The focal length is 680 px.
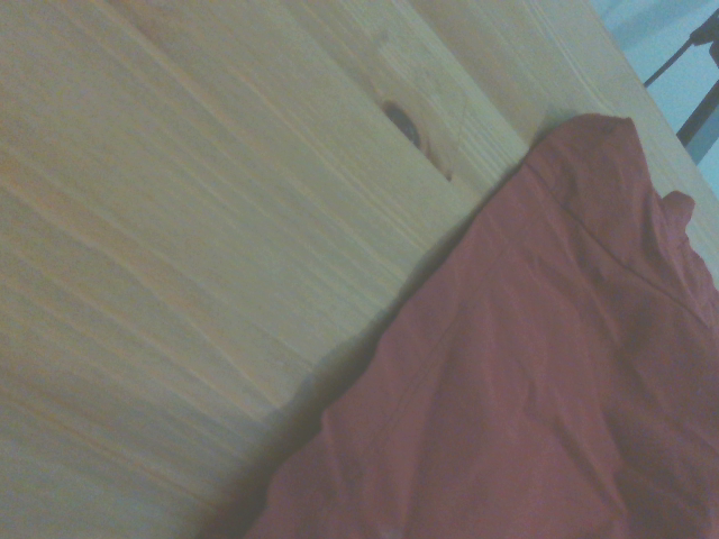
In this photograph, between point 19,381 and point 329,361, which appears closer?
point 19,381

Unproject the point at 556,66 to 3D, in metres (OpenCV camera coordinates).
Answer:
(0.102, -0.107, 0.347)

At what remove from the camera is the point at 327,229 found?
19.0 centimetres

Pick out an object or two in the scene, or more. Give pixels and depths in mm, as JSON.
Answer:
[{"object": "wood knot", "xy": [403, 124], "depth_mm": 232}]

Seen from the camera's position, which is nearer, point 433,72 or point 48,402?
point 48,402

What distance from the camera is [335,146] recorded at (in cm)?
20.2

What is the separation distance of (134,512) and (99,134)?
7.8 cm

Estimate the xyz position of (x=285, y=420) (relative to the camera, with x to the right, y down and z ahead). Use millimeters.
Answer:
(-17, 34, 163)

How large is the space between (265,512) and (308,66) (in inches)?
4.96

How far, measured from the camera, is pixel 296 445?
0.163 metres

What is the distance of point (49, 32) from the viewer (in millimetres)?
144

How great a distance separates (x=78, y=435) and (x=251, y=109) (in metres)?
0.095

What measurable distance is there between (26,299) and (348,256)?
0.296 feet

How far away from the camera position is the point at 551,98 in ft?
1.091

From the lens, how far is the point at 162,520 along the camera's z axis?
0.134 metres

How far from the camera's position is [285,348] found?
0.553ft

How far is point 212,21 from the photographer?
0.588 feet
